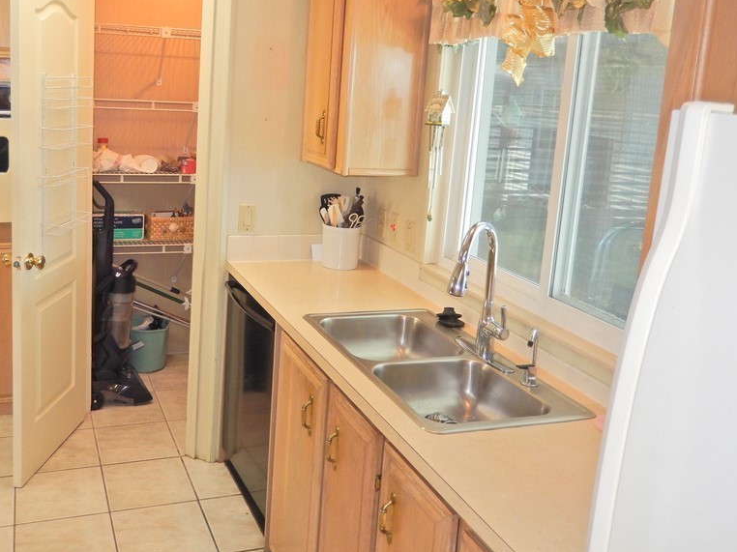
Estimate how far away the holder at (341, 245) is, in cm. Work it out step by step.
Endpoints: (341, 227), (341, 270)
True size ≈ 17.7 cm
Size in pixels = 270 - 227 = 43 px
Focal length ≈ 710 px
Depth = focal length * true size / size in pixels = 710 * 17.7 / 43 = 292.3 cm
